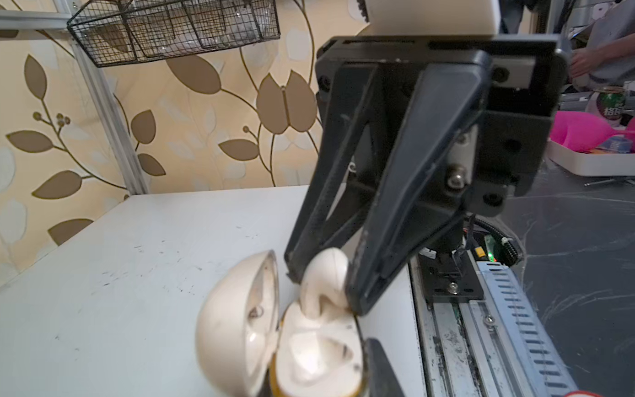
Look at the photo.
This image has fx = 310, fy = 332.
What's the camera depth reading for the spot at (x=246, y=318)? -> About 69 millimeters
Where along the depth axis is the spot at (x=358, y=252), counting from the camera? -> About 95 millimeters
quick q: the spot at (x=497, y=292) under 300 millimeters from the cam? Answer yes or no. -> No
